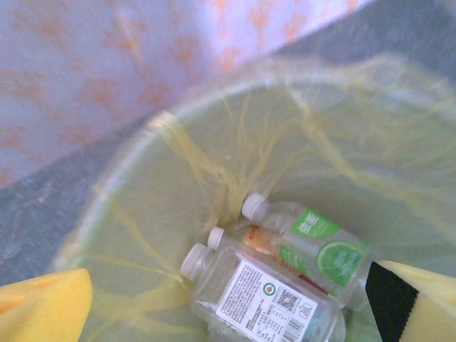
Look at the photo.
[request] When a scanner sweeps this picture from top to bottom, does it reach the white-labelled bottle seen at [266, 299] later than the green-labelled bottle seen at [317, 241]?
[A] yes [B] no
[reply] A
[request] If the screen darkens row by row starting at the top, which of the white-labelled bottle seen at [266, 299] or the orange-tinted bottle seen at [258, 241] goes dark first?
[A] the orange-tinted bottle [B] the white-labelled bottle
[reply] A
[request] From the camera's own point of view, is the green-labelled bottle seen at [317, 241] toward its left or right?
[A] left [B] right
[reply] B
